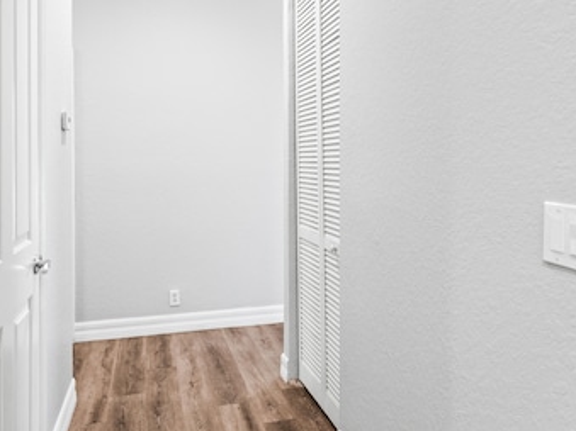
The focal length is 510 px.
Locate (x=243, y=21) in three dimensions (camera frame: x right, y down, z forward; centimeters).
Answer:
(-32, -144, 360)

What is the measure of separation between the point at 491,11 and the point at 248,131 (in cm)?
275

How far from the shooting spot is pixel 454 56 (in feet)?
3.96

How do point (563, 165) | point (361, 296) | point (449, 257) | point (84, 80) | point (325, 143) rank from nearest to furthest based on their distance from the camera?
point (563, 165), point (449, 257), point (361, 296), point (325, 143), point (84, 80)

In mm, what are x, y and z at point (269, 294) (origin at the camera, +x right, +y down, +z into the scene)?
(-138, 570, 3872)

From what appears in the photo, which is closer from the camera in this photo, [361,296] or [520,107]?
[520,107]

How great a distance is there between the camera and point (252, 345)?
11.3 ft

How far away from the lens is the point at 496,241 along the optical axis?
1.12 m

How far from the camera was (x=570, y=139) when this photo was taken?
2.94ft

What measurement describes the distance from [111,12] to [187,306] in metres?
2.11

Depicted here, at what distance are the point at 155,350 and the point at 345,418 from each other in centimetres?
168

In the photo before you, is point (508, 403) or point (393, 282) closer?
point (508, 403)

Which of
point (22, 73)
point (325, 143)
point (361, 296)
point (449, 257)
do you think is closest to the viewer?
point (449, 257)

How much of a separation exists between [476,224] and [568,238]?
0.28m

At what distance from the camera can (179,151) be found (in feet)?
11.7

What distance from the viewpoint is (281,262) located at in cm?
387

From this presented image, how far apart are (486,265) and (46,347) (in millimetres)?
1583

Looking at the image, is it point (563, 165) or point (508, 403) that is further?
point (508, 403)

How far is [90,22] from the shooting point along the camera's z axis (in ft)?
10.8

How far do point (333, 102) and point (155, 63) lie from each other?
1809 millimetres

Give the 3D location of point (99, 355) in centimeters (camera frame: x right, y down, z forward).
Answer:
(-117, 85, 329)

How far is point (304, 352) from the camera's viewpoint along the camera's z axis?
2738 mm

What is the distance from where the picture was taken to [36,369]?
1816 millimetres
